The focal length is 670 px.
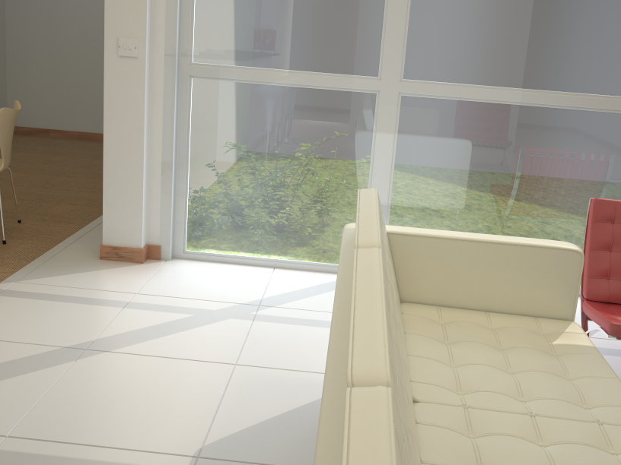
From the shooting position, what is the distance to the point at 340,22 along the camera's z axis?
397 cm

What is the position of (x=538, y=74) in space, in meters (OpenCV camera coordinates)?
(1.37, -0.95, 3.96)

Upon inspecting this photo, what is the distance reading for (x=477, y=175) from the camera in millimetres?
4158

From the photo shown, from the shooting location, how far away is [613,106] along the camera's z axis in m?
3.96

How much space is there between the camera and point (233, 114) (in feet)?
13.7

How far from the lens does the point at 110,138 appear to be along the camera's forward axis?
412cm

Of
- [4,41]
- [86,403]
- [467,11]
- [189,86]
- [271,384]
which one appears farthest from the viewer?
[4,41]

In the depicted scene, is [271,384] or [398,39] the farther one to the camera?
[398,39]

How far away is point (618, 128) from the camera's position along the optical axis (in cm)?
401

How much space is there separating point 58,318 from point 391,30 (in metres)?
2.45

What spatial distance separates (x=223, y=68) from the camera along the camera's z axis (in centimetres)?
409

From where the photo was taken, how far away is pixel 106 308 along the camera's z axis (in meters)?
3.63

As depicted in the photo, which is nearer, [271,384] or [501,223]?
[271,384]

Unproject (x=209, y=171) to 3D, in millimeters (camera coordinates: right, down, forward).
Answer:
(-643, -392, 4293)

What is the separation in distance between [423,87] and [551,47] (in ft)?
2.58

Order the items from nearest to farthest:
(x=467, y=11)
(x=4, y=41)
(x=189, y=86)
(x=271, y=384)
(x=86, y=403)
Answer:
(x=86, y=403)
(x=271, y=384)
(x=467, y=11)
(x=189, y=86)
(x=4, y=41)

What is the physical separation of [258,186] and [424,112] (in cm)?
114

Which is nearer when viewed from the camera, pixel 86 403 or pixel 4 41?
pixel 86 403

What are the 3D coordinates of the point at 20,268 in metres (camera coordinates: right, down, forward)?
(-1.75, 0.21, 4.11)

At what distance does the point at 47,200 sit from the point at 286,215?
2.39 meters

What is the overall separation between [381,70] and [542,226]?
141cm

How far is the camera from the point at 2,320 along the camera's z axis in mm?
3414

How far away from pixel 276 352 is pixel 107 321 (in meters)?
0.90
